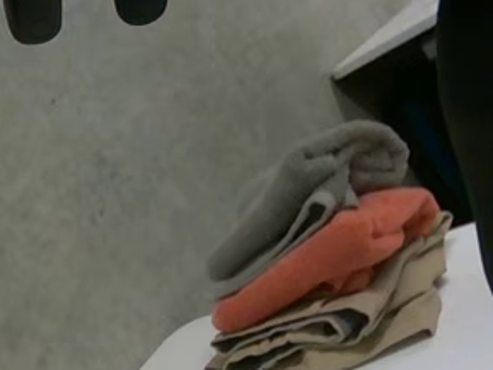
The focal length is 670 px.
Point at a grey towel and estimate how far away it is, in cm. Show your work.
Location: (359, 156)
Edges: (212, 254), (395, 134)
Span in the image = √((395 - 212)² + (254 - 134)²) = 219 px
Real span ≈ 22.1 cm
Distance from the camera = focal length × real span / span in the image = 670 × 22.1 / 219 = 67.6 cm
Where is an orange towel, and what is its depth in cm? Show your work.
Location: (336, 258)
Edges: (247, 328), (427, 193)
Span in the image = √((427 - 247)² + (328 - 193)²) = 225 px
Real span ≈ 21.5 cm
Distance from the camera = focal length × real span / span in the image = 670 × 21.5 / 225 = 64.0 cm
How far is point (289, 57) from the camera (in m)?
1.60
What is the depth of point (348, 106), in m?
1.77
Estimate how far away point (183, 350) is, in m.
0.91
